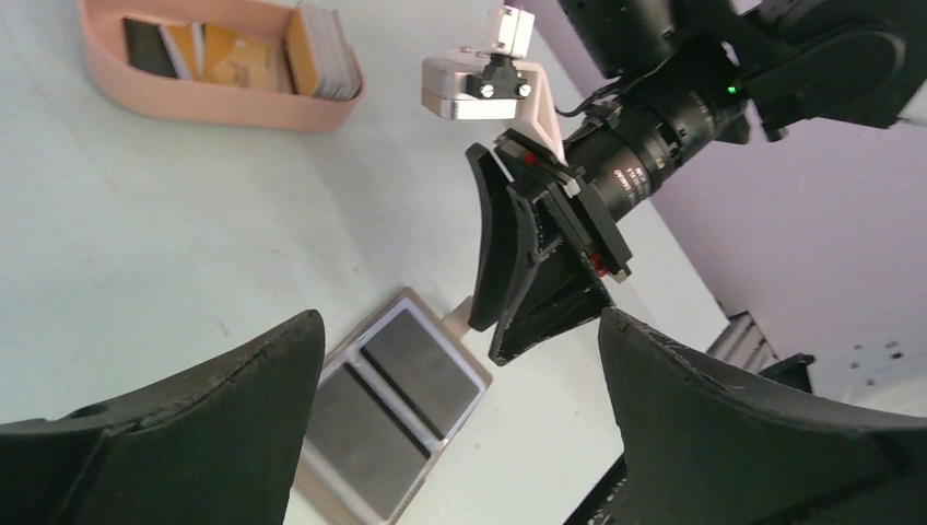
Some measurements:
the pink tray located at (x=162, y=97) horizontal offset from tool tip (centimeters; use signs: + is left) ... 19.6
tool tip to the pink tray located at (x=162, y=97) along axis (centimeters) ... 19.7
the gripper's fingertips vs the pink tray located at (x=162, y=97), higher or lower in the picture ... lower
